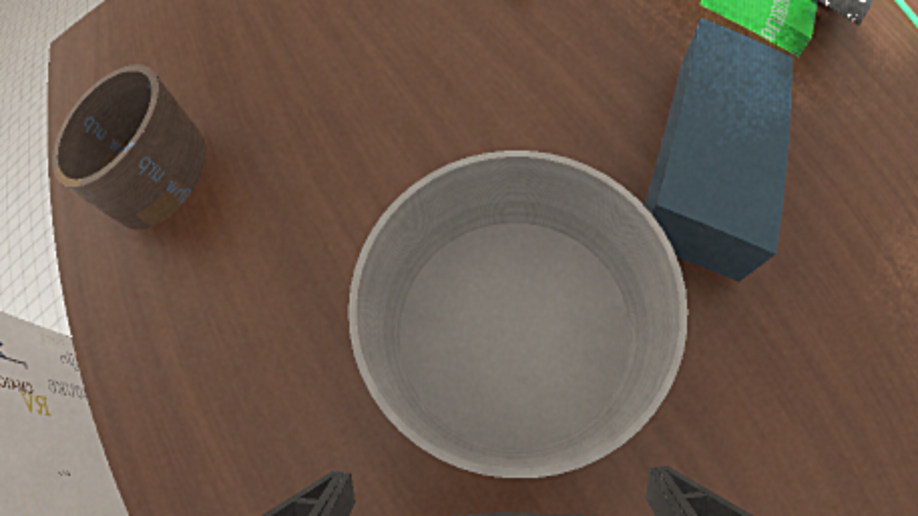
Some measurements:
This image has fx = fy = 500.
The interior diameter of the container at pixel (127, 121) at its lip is 2.3 inches.
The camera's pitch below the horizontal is 69 degrees.
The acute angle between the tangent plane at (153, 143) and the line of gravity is 1 degree.
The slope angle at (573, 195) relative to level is 85 degrees.
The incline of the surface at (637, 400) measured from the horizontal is 85 degrees.
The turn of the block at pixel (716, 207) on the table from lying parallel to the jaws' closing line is 68 degrees.
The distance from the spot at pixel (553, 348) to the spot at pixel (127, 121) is 9.3 inches.
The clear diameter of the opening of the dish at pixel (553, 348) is 3.8 inches.
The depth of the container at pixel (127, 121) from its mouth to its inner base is 1.8 inches.
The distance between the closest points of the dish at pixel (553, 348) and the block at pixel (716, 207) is 0.4 inches.
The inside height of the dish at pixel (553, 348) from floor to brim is 1.6 inches.
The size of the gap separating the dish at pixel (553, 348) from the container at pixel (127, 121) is 4.5 inches.
